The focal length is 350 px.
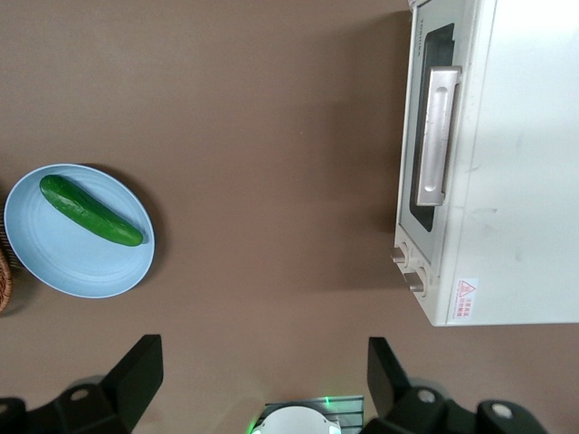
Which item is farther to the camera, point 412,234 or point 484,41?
point 412,234

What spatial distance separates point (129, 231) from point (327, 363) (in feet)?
1.431

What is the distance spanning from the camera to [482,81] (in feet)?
0.986

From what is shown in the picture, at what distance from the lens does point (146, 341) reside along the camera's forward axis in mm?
129

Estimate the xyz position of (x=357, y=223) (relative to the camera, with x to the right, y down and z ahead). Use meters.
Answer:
(0.105, 0.010, 0.570)

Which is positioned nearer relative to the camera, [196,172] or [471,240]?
[471,240]

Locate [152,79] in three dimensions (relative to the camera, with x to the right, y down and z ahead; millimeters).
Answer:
(-197, -194, 484)

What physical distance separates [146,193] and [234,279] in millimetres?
202

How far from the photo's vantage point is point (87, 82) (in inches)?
19.03

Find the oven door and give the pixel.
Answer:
(418, 136)

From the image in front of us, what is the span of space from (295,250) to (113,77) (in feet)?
1.221

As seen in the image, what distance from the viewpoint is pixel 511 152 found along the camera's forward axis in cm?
32.2

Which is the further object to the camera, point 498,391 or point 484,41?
point 498,391

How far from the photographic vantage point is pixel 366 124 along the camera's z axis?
0.514m

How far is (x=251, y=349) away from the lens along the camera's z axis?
0.656 metres

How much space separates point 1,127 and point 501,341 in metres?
0.917

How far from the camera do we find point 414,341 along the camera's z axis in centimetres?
65.8

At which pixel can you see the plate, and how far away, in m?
(63, 258), 0.570 m

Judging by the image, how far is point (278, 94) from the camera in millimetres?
496
